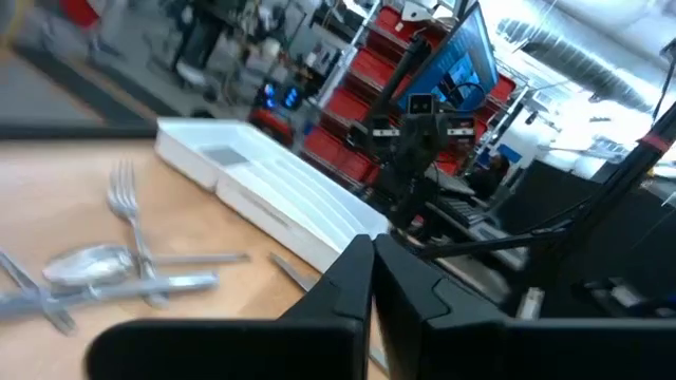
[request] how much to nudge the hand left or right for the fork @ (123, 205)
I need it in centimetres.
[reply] 24.7 left
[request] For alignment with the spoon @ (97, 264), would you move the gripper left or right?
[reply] left
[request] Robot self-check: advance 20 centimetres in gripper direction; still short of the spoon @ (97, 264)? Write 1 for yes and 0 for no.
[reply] 0
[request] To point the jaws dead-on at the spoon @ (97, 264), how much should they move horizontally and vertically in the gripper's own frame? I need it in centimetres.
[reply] 21.4 left, 9.7 down
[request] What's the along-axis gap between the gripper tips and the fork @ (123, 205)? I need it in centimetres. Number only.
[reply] 24.5
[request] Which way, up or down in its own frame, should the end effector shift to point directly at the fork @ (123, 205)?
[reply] down
